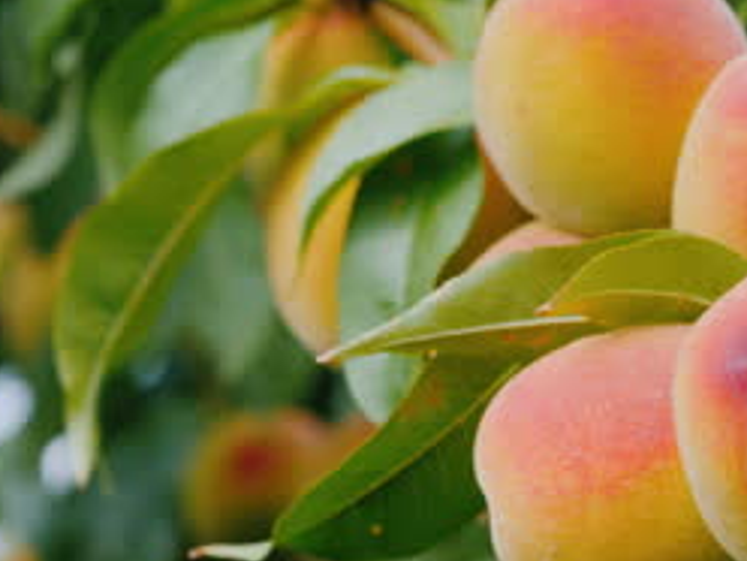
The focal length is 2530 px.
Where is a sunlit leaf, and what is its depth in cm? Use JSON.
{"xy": [402, 475], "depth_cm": 56.5}
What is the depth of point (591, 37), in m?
0.573
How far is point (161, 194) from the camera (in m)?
0.656
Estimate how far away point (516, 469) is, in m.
0.513
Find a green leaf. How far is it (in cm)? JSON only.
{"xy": [137, 263], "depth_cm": 66.0}
